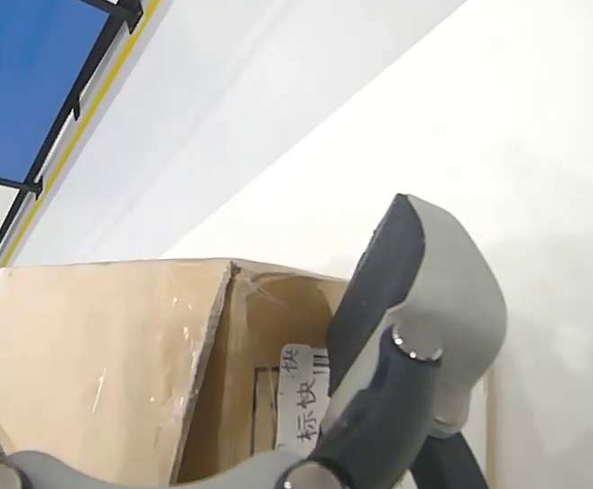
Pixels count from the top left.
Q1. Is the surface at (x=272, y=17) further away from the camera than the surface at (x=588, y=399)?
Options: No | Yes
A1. Yes

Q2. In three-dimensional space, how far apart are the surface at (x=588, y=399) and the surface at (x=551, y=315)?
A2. 0.1 ft

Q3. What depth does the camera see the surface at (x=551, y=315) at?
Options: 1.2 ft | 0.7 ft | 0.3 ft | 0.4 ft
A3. 0.7 ft

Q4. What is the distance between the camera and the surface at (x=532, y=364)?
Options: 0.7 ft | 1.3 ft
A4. 0.7 ft

